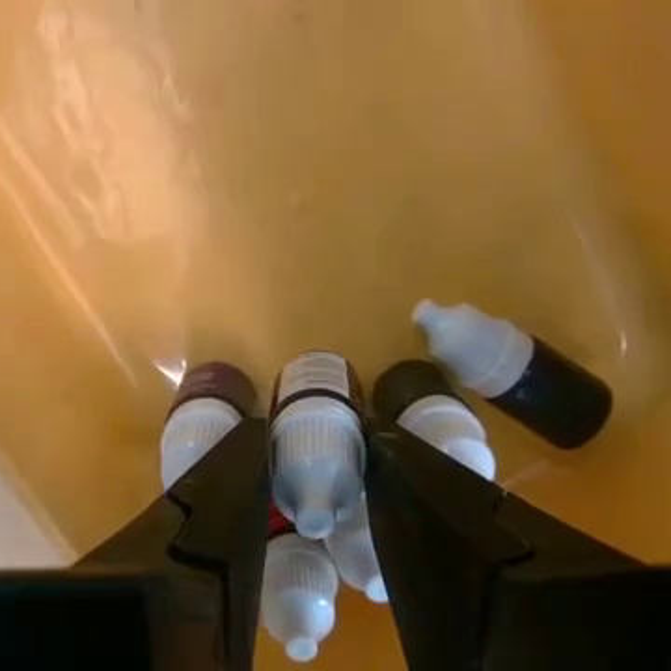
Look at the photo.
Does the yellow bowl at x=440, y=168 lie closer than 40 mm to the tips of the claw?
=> No
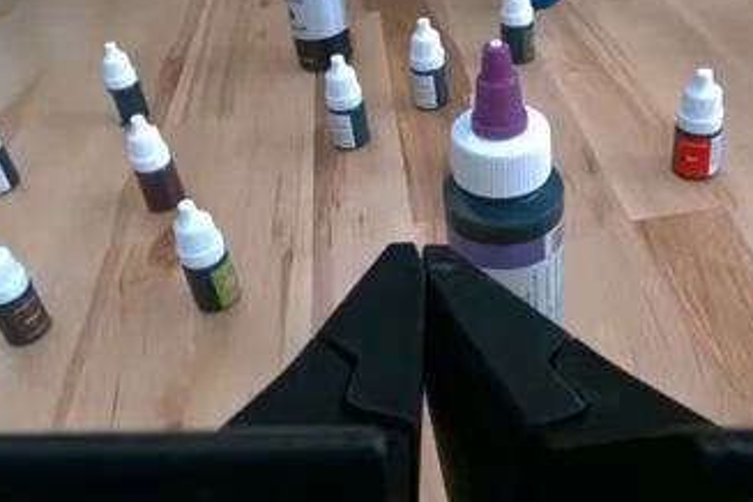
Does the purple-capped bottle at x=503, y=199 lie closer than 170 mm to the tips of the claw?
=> Yes
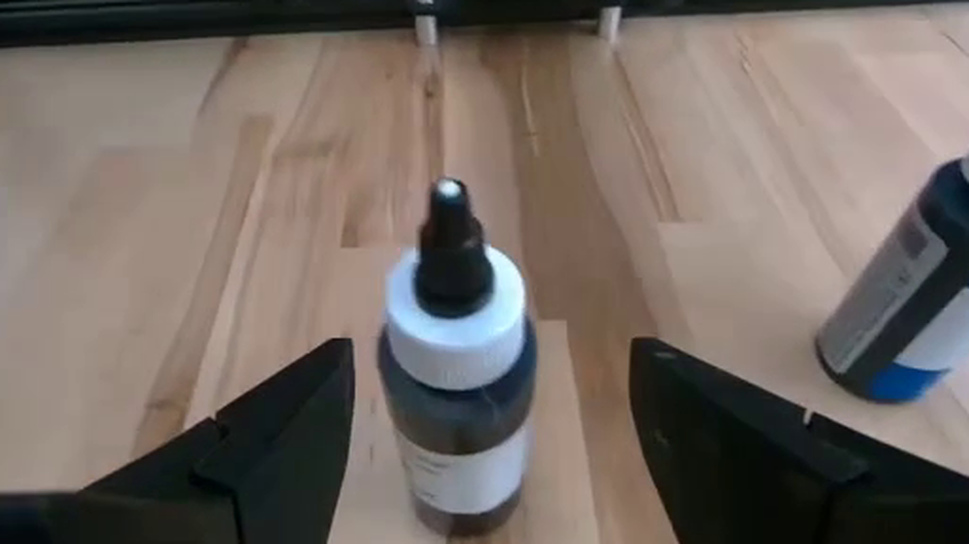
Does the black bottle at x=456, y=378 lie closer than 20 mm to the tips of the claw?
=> Yes
